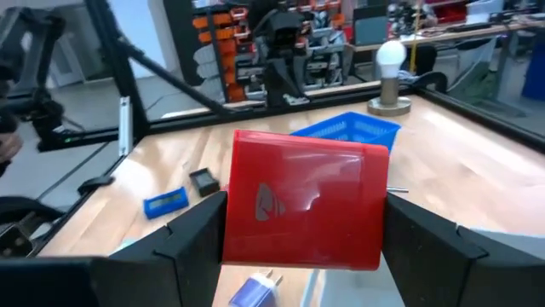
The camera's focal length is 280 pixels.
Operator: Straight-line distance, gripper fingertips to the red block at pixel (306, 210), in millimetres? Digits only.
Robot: 22
